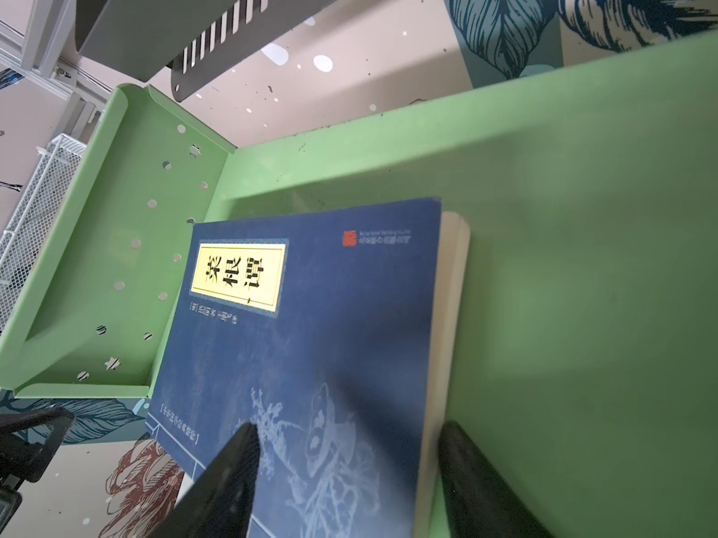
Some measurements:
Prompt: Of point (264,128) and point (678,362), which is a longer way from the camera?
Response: Point (264,128).

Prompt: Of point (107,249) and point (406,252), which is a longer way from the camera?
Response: Point (107,249).

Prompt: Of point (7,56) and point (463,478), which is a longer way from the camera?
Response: Point (7,56).

